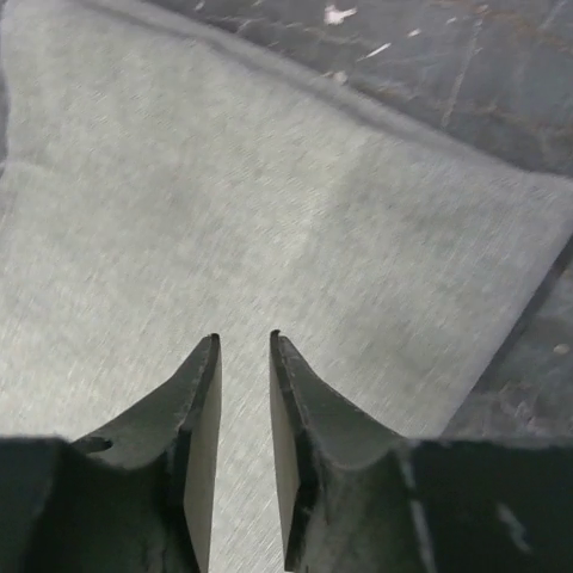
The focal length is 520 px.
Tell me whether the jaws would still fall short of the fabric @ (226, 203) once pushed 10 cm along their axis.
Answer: no
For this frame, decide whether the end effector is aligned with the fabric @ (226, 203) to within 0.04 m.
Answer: yes
